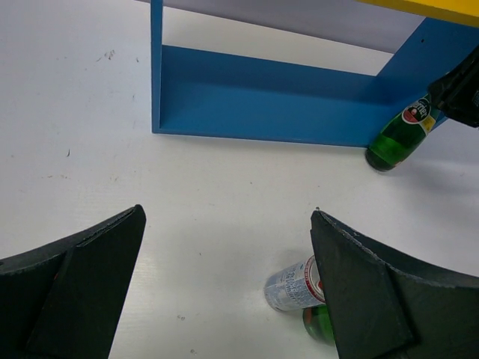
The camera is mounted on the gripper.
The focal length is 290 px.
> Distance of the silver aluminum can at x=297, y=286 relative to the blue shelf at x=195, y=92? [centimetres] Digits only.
37.1
